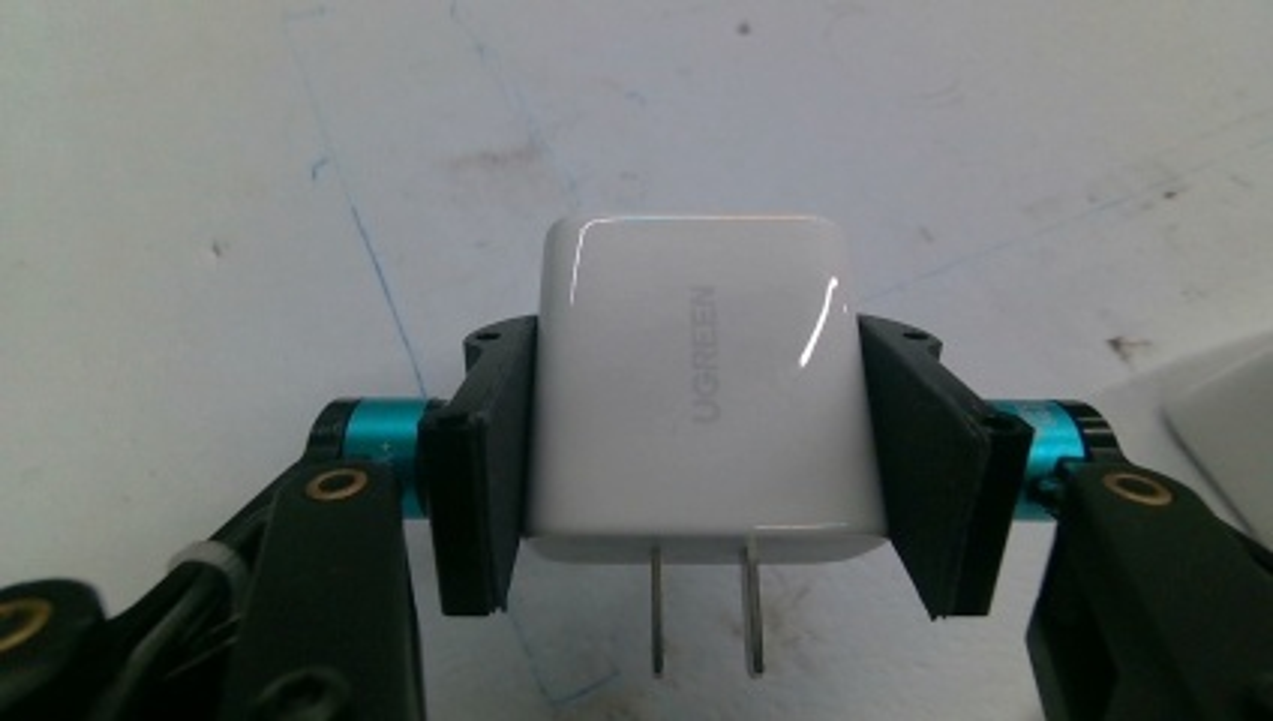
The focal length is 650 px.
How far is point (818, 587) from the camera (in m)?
0.130
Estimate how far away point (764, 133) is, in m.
0.203
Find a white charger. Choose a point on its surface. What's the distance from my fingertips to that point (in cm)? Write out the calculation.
Where the fingertips would meet: pixel (695, 397), depth ≈ 11.2 cm
White charger: pixel (704, 449), depth ≈ 8.9 cm
Ahead = object depth - fingertip depth = 8.9 - 11.2 = -2.3 cm
Right of the fingertips ≈ -0.1 cm
Down from the fingertips ≈ 0.6 cm
Total distance = √(ahead² + right² + down²) = √((-2.3)² + (-0.1)² + 0.6²) = 2.4 cm
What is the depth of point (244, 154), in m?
0.175
